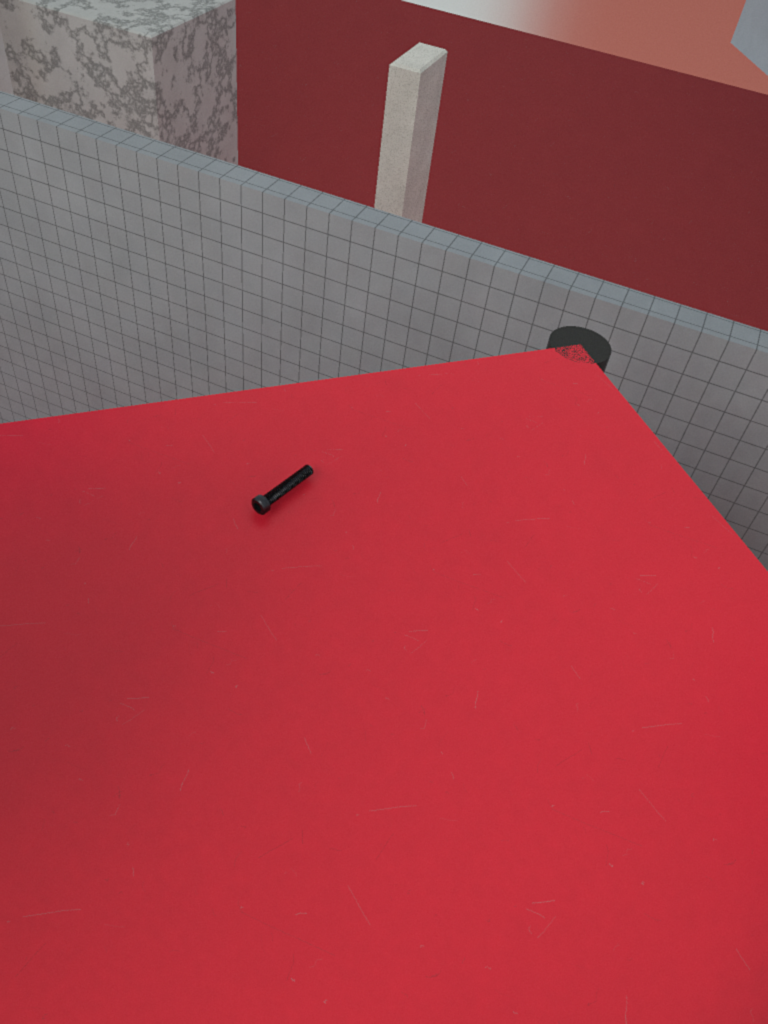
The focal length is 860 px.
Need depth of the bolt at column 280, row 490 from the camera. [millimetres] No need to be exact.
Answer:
204 mm
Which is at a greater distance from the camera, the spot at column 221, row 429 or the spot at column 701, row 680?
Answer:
the spot at column 221, row 429
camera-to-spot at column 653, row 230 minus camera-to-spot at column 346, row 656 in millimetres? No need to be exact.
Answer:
2623 mm
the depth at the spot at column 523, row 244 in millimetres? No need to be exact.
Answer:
2643 mm
